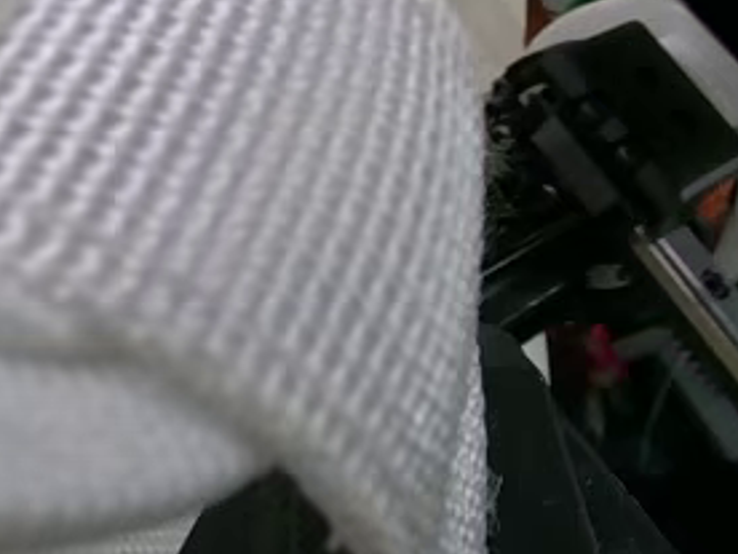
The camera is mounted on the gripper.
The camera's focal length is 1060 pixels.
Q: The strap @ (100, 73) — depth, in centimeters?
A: That's 5.8 cm.
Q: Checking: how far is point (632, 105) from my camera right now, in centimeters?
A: I'd say 17.6 cm.
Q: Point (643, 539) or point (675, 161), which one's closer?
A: I'd say point (643, 539).
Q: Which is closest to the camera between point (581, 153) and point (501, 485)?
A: Point (501, 485) is in front.
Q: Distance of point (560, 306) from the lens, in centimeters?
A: 18.7 cm from the camera.
